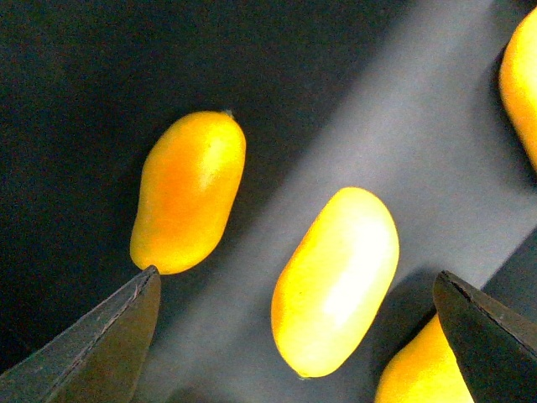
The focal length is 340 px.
Asked to hand over the left-hand one of the two as seen in the picture, which would you give, the mango or the orange neighbour?
Answer:
the orange neighbour
Treating the picture as a map oriented with south at the top, which is further south: the orange neighbour or the mango?
Answer:
the orange neighbour
If the arm swaps the places of the orange neighbour and the mango, which way does the mango travel in the image, right or left?
Answer:
left
